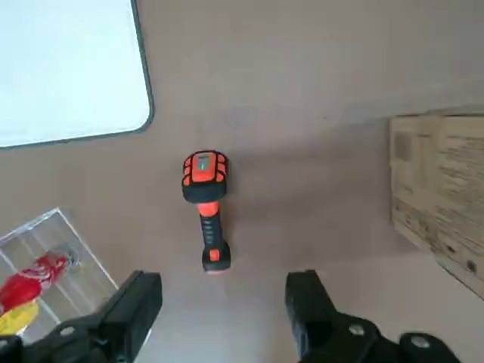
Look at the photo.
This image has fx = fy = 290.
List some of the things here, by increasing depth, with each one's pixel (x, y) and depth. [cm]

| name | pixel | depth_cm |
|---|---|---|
| cardboard box | [437, 159] | 36.8 |
| red bottle | [28, 284] | 44.1 |
| orange black handheld tool | [206, 172] | 44.8 |
| yellow object | [17, 319] | 46.2 |
| clear plastic container | [81, 290] | 57.6 |

